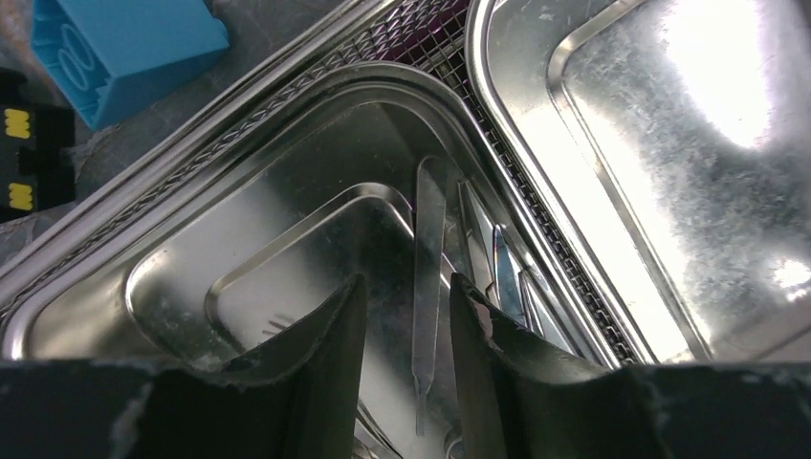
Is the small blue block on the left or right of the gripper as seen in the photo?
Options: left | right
left

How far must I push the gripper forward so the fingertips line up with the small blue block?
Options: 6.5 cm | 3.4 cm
3.4 cm

